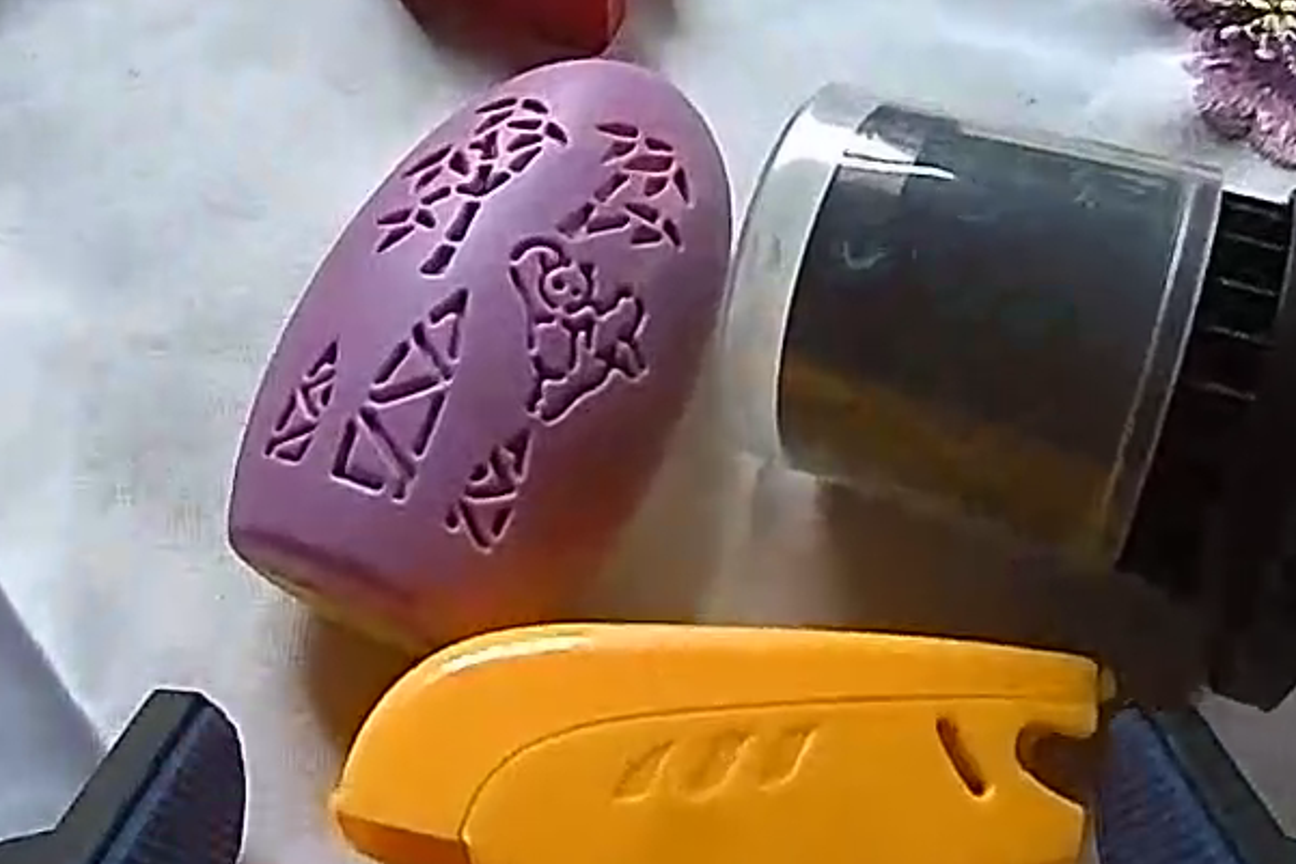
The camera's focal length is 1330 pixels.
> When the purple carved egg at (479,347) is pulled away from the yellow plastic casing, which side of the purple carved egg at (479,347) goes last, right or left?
right
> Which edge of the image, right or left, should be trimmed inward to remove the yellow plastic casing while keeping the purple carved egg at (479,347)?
right
